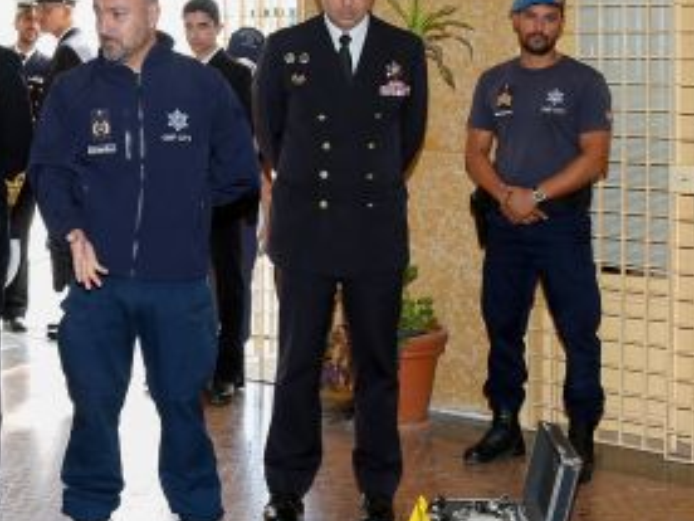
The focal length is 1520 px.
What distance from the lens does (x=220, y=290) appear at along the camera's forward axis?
287 inches

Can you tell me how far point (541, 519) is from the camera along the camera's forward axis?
3998 millimetres

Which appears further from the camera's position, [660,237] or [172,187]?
[660,237]

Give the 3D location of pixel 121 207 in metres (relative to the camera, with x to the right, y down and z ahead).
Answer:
(-0.65, -0.15, 4.41)

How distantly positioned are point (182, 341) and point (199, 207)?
15.6 inches

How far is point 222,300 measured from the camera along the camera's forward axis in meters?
7.26

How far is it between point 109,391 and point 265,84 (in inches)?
50.2

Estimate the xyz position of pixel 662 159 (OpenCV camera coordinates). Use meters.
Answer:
(1.30, -0.42, 6.64)

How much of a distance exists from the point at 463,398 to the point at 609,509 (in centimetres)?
154

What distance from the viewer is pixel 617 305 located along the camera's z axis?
22.1ft

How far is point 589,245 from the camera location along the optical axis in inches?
240

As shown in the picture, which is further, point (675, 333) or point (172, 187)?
point (675, 333)

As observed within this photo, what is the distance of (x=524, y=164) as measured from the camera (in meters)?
6.04

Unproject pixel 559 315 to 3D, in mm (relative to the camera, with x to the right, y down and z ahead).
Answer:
(804, 212, 6071)

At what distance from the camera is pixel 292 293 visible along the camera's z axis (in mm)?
5081

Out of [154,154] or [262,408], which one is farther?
[262,408]

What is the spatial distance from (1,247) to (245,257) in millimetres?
2938

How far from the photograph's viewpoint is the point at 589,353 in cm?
603

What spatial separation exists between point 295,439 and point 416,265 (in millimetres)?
2210

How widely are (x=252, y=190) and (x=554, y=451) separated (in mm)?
1373

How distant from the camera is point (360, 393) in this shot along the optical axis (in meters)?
5.14
